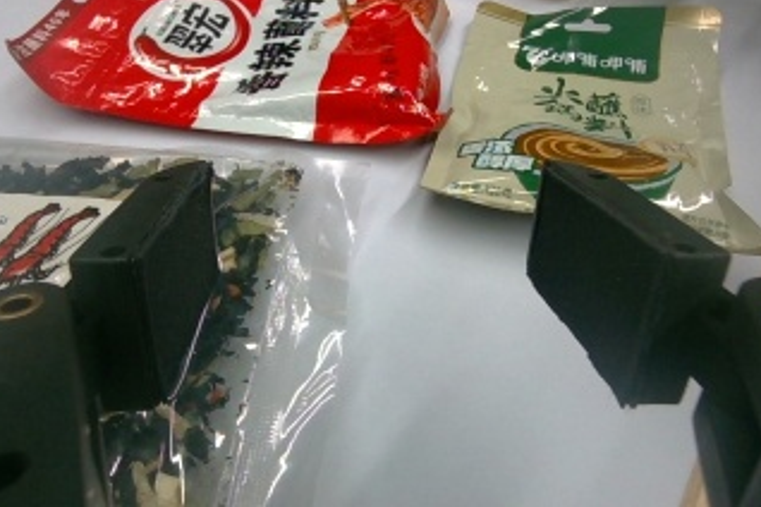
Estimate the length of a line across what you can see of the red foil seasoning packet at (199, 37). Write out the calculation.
True span ≈ 21.3 cm
Opposite edges: (54, 8), (438, 87)
Span in pixels = √((438 - 54)² + (87 - 8)²) = 392 px
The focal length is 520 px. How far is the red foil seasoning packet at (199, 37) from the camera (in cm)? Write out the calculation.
Depth = focal length × true span / span in pixels = 520 × 21.3 / 392 = 28.3 cm
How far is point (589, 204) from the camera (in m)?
0.088
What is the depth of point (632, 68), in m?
0.279
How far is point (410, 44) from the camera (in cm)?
26.2
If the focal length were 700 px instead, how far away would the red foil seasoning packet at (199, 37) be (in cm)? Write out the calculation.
Depth = focal length × true span / span in pixels = 700 × 21.3 / 392 = 38.0 cm
